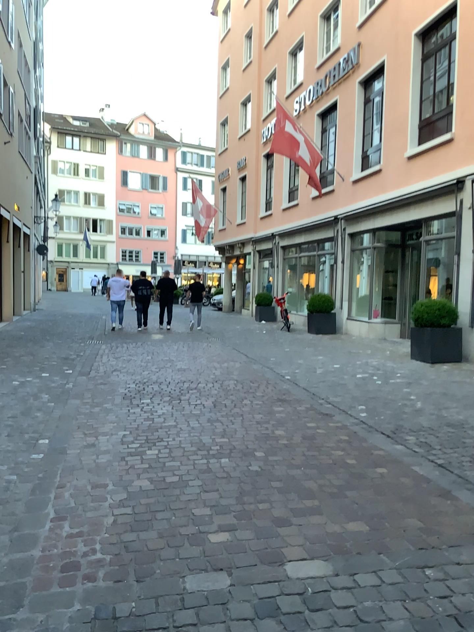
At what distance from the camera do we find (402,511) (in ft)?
9.86

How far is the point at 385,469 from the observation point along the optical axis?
146 inches

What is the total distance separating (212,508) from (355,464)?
1291mm

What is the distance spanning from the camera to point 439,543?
2629 mm

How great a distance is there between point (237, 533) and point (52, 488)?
132 cm

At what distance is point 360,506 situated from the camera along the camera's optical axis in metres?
3.05

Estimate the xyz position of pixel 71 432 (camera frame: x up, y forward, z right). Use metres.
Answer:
(-1.06, 4.54, -1.42)

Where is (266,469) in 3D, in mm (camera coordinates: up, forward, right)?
(-1109, 3645, 212)

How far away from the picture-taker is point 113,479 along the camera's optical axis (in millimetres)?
3453

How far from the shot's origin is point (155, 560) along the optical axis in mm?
2447

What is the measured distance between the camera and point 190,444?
422 cm

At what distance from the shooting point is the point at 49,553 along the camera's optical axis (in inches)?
100

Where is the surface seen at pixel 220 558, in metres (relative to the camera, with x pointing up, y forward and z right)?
(-1.16, 2.46, -0.08)

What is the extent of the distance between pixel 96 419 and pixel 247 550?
2.77 meters

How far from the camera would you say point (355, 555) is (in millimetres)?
2484
